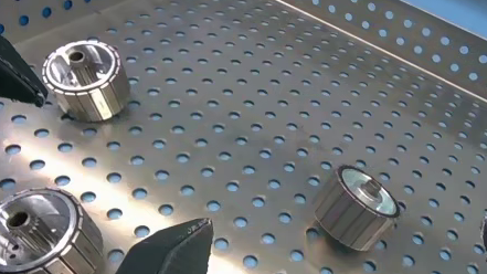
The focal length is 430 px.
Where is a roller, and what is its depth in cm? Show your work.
Location: (355, 208)
Edge pixels: (325, 182), (380, 234)
Apparent size = sqrt((380 - 325)^2 + (234 - 182)^2) = 76 px
True size: about 3.7 cm
Distance = focal length * true size / apparent size = 430 * 3.7 / 76 = 20.9 cm
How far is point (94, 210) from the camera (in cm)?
20.3
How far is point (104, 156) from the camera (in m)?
0.224
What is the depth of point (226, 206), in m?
0.223
